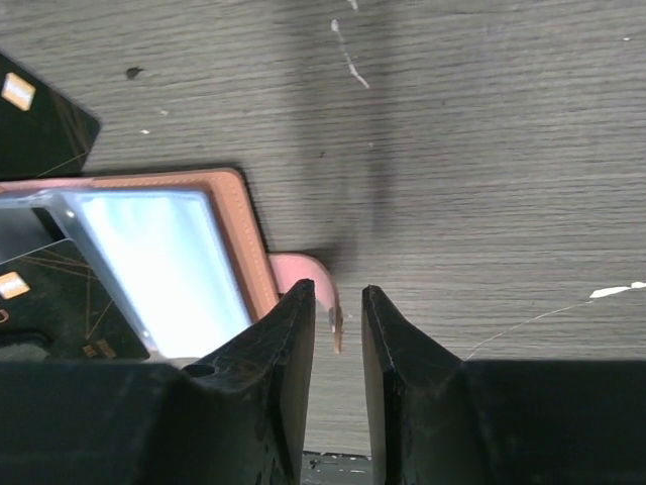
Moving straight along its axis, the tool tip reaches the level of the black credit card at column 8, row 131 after 2.0 in.
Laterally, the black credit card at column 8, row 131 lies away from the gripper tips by 4.8 in to the left.
